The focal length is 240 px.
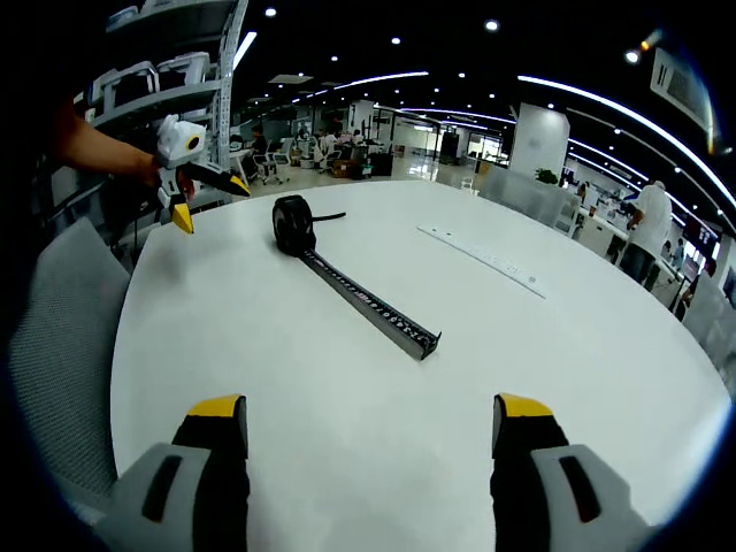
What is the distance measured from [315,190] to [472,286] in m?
0.599

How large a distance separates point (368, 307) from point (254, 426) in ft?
0.551

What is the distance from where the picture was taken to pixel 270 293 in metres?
0.287

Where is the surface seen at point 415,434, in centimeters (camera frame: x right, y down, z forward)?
(3.4, 11.8, 16.3)

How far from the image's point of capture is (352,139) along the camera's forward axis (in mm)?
4734

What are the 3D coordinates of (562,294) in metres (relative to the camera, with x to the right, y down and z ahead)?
(0.353, 0.020, 0.351)

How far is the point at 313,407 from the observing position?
175 mm

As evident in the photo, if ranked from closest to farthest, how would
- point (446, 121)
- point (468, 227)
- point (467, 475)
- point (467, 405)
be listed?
1. point (467, 475)
2. point (467, 405)
3. point (468, 227)
4. point (446, 121)

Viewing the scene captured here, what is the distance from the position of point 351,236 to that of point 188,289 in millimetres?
297

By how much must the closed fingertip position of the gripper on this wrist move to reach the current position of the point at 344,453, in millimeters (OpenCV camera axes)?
(-24, 62, 20)

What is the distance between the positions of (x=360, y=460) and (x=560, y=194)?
119.6 cm

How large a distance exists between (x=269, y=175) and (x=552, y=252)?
196.95 inches

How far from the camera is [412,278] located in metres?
0.343

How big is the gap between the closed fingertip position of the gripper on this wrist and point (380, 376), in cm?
8.4

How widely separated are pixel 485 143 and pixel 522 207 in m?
5.625

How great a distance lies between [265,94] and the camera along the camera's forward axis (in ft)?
14.713

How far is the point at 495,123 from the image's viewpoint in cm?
469.6

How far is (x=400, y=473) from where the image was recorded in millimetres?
135

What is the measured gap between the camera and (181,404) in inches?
5.77

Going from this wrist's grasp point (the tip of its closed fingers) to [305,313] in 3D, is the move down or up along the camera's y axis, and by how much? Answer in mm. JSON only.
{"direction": "up", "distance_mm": 29}

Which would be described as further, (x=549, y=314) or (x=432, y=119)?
(x=432, y=119)

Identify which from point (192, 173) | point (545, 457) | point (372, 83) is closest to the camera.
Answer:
point (545, 457)

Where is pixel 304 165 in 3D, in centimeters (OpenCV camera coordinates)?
(-162.3, -283.3, 515.1)

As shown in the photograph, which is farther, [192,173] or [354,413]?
[192,173]

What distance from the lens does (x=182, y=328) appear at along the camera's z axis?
0.712ft

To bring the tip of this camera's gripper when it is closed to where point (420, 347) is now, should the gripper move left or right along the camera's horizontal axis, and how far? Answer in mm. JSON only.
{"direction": "right", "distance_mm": 41}

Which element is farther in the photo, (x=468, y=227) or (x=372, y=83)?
(x=372, y=83)
